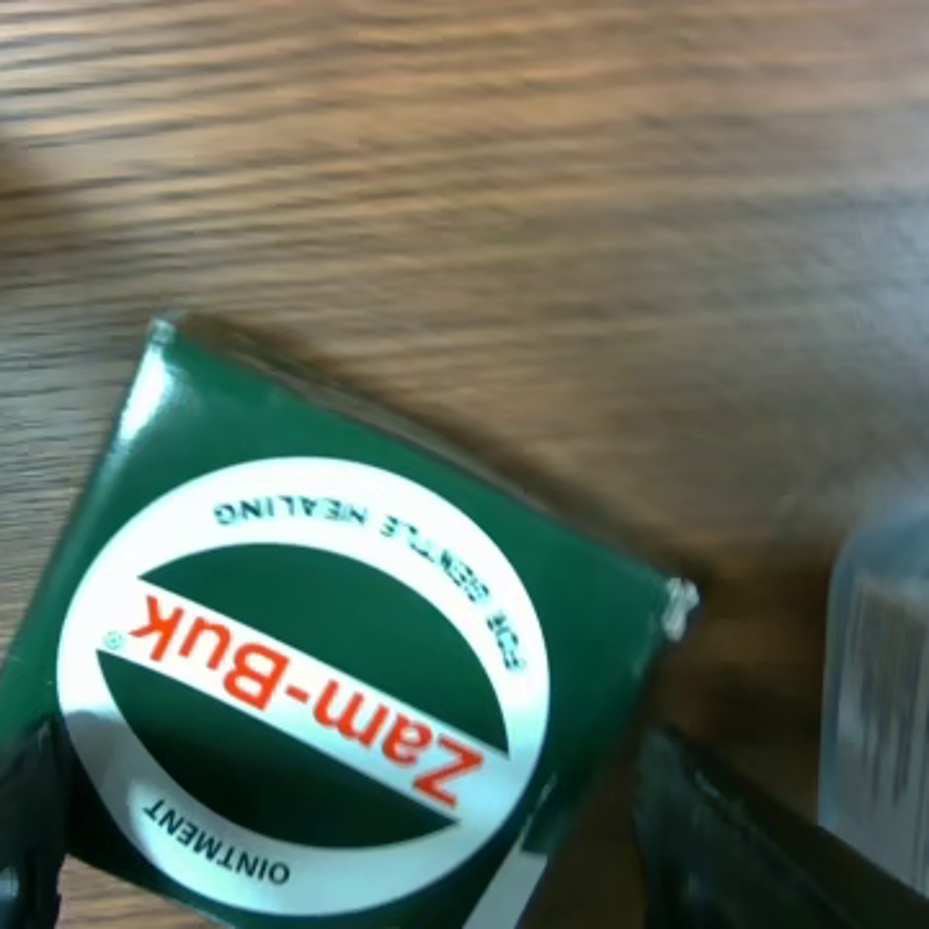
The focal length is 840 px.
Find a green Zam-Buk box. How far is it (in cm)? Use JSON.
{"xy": [334, 646], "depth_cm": 9.1}
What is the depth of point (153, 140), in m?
0.11
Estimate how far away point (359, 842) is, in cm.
9.3
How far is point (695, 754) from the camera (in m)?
0.08
